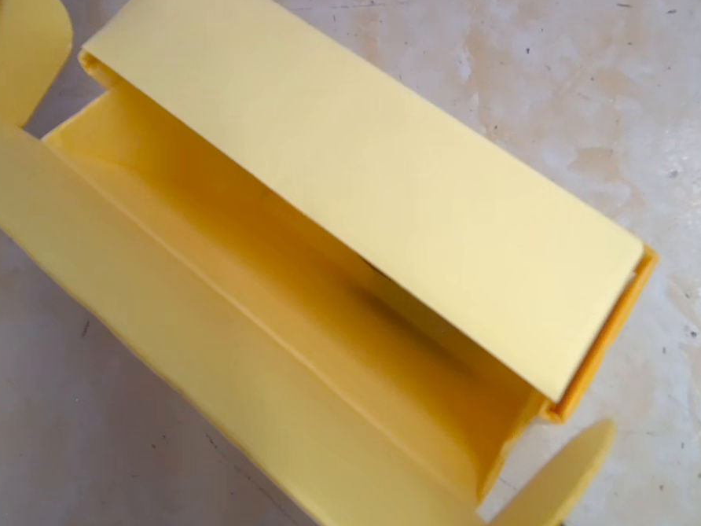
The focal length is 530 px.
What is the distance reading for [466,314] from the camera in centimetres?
11.1

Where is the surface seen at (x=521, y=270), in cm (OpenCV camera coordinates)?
(3.7, 0.2, 11.1)

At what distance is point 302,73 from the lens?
13.5 centimetres

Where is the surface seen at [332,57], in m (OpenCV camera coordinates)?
(-0.003, -0.048, 0.134)

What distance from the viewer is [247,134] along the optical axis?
0.134 metres

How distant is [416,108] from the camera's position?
0.412ft

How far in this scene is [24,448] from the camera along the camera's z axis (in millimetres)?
254

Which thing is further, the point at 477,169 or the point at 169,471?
the point at 169,471

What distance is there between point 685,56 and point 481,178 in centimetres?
16.6

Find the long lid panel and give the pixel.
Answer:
(158, 276)

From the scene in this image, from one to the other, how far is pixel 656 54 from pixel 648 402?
14.3cm

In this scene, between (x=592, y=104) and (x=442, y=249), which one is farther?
(x=592, y=104)

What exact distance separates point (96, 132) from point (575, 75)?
0.185 metres

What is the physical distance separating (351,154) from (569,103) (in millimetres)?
141

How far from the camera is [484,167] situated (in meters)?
0.118

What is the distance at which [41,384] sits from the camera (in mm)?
259

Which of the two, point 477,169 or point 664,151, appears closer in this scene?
point 477,169

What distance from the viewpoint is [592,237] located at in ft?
0.358
